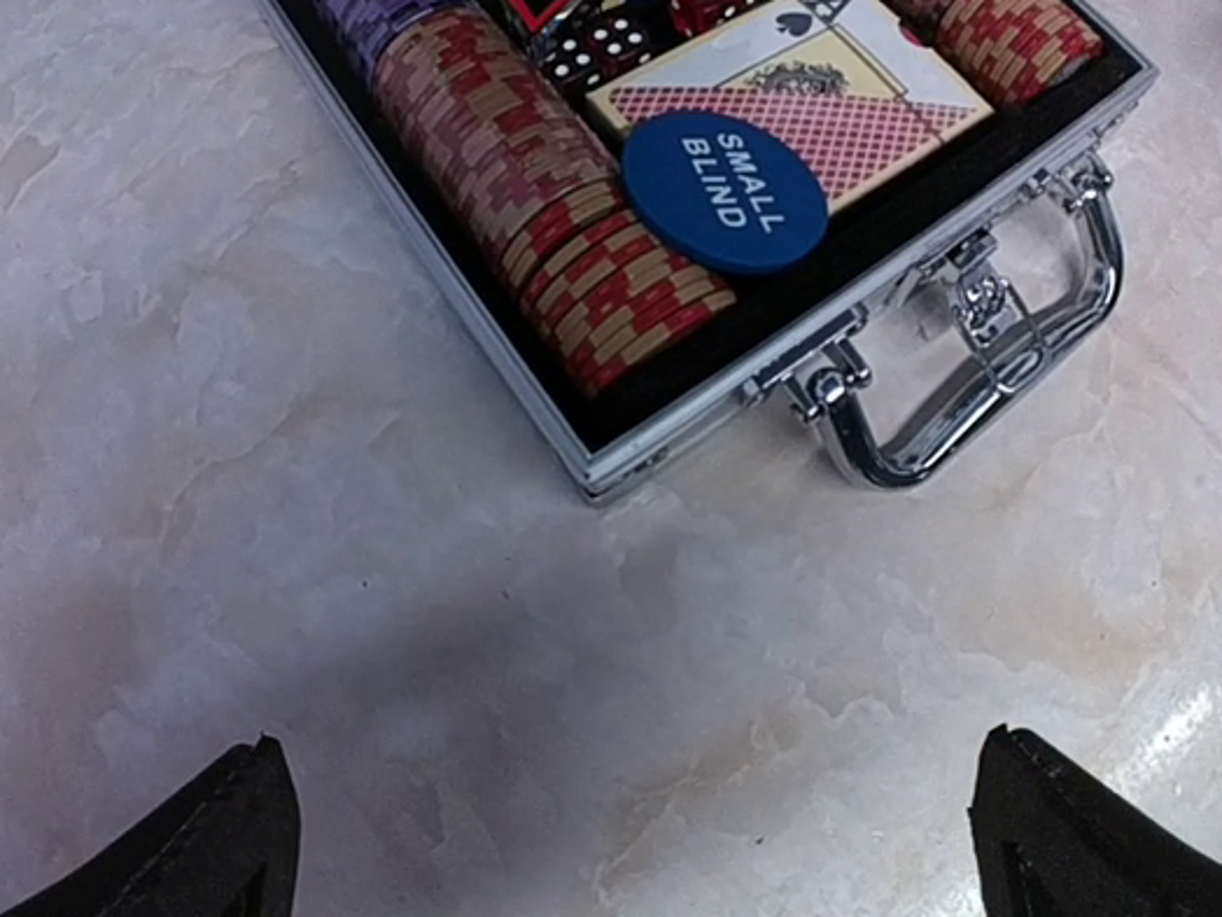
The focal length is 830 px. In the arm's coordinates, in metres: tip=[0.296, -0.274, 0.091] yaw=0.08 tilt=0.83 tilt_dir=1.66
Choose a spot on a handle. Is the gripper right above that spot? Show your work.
Handle: pixel (1015, 355)
Spot straight below the gripper: (634, 750)
Gap right in the image ≈ 0.095 m
Gap up in the image ≈ 0.086 m
Image right, in the arm's axes = (cos(yaw), sin(yaw)) = (cos(0.08), sin(0.08)) = (0.997, 0.080)
Image up, in the arm's axes = (-sin(yaw), cos(yaw)) = (-0.080, 0.997)
Move = gap right · image right + gap up · image up = 0.095 · (0.997, 0.080) + 0.086 · (-0.080, 0.997) = (0.088, 0.093) m
Goal = tip + move = (0.296, -0.274) + (0.088, 0.093) = (0.384, -0.181) m
Length of the move = √(0.088² + 0.093²) = 0.128 m
Lined up (within 0.02 m)? 0.128 ≥ 0.02, so no
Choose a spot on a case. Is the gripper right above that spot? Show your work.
Case: pixel (926, 232)
Spot straight below the gripper: (634, 750)
Gap right in the image ≈ 0.070 m
Gap up in the image ≈ 0.110 m
Image right, in the arm's axes = (cos(yaw), sin(yaw)) = (cos(0.08), sin(0.08)) = (0.997, 0.080)
Image up, in the arm's axes = (-sin(yaw), cos(yaw)) = (-0.080, 0.997)
Move = gap right · image right + gap up · image up = 0.070 · (0.997, 0.080) + 0.110 · (-0.080, 0.997) = (0.061, 0.115) m
Goal = tip + move = (0.296, -0.274) + (0.061, 0.115) = (0.357, -0.159) m
Length of the move = √(0.061² + 0.115²) = 0.130 m
Lined up (within 0.02 m)? 0.130 ≥ 0.02, so no
